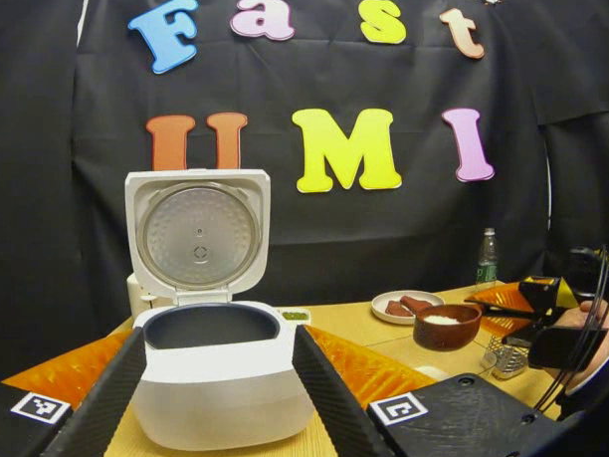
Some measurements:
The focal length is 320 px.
Tell me: pixel <248, 177> or pixel <475, 71>, which is nearer the camera?
pixel <248, 177>
Quick one: depth of pixel <393, 104>?
roughly 91.6 cm
Where along the depth axis is pixel <237, 71>, counting from the camera?
roughly 82.9 cm
How far away does pixel <243, 88> sit from the point where this was shot?
roughly 83.7 cm
Distance of pixel <293, 305> from the lens?
roughly 91.9 cm
Give me the depth of pixel <223, 149>.
roughly 84.2 cm
